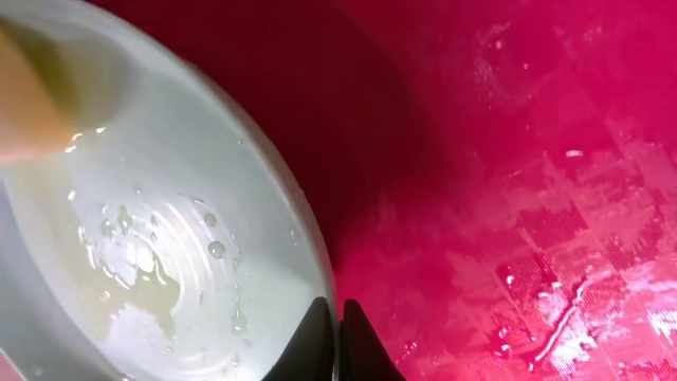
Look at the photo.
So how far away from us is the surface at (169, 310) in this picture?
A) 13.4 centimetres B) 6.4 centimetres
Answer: A) 13.4 centimetres
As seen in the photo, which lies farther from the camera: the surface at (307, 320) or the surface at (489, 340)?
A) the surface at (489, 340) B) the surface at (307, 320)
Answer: A) the surface at (489, 340)
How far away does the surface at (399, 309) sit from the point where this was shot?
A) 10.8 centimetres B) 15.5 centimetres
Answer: A) 10.8 centimetres
